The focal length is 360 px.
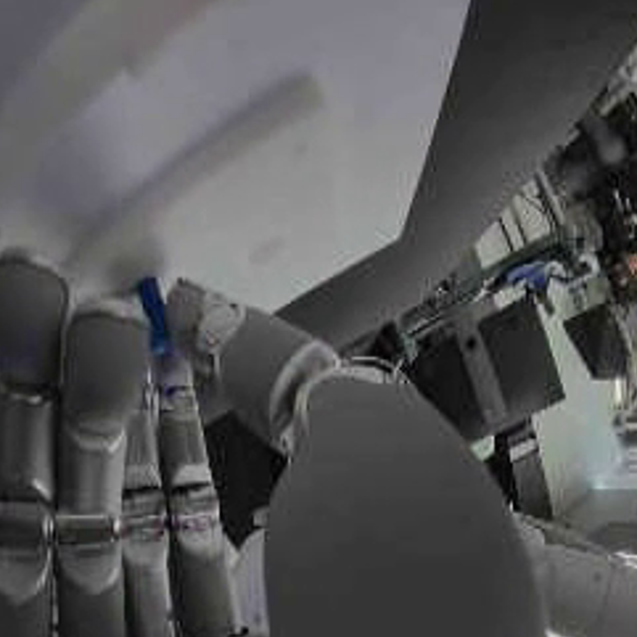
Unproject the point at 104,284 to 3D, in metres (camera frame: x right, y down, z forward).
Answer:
(-0.069, -0.012, 0.105)

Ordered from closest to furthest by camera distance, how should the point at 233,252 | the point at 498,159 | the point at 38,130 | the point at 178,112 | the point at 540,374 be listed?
the point at 38,130 < the point at 178,112 < the point at 233,252 < the point at 498,159 < the point at 540,374

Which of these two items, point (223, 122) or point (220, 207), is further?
point (220, 207)

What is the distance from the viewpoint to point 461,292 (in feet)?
3.638

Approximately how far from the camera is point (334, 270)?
24.2cm

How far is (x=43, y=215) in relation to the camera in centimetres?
7.0

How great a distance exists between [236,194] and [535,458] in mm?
3510

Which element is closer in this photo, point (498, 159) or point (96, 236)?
point (96, 236)

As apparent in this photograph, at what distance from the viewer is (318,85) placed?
0.311 ft

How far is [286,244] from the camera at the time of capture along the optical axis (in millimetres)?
166

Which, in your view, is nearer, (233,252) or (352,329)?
(233,252)

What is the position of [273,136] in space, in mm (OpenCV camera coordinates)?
(-11, -43, 101)

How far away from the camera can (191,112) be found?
3.05 inches

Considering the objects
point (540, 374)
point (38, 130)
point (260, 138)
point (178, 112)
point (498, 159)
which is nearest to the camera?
point (38, 130)

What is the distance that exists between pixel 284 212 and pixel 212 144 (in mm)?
53

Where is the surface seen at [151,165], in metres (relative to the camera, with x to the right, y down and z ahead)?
(-0.040, -0.033, 0.082)

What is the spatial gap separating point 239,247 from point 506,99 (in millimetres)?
137

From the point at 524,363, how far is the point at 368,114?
1174 mm

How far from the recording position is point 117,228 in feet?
0.298

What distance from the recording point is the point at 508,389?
109.0cm

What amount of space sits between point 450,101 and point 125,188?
12.7cm

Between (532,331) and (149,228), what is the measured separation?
1241 millimetres

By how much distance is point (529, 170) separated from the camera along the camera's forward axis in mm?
263
